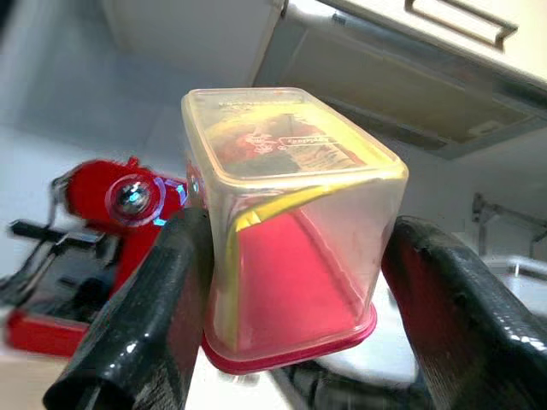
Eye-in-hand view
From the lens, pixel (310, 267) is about 3.6 inches away.
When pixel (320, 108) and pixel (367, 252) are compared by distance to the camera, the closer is pixel (367, 252).
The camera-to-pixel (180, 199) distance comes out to 19.9 inches.
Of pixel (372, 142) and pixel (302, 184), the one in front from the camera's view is pixel (302, 184).
